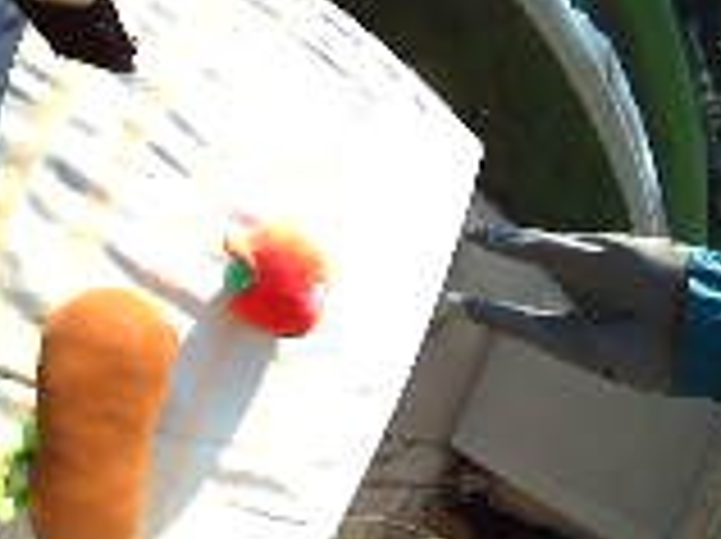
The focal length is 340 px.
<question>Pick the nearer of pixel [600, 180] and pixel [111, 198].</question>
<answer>pixel [111, 198]</answer>
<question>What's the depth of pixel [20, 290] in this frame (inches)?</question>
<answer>6.3 inches</answer>
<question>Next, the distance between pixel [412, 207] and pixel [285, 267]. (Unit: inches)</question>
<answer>7.8 inches</answer>
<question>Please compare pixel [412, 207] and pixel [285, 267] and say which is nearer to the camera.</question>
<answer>pixel [285, 267]</answer>
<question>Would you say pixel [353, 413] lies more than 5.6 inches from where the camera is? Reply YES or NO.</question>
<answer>YES</answer>
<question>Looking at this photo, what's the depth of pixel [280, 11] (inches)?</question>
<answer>10.0 inches</answer>
